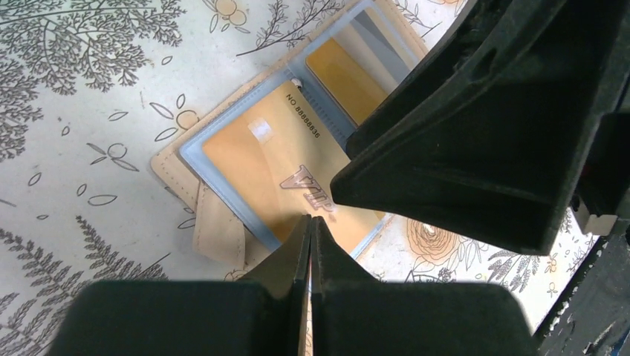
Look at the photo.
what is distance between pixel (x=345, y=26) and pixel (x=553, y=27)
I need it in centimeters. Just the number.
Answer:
12.4
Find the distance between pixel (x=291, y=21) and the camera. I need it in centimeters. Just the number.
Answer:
16.9
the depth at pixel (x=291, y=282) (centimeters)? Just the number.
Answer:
7.5
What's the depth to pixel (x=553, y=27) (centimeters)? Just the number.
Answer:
7.6
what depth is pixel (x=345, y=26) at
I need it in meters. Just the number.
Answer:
0.181
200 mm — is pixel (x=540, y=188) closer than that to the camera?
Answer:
yep
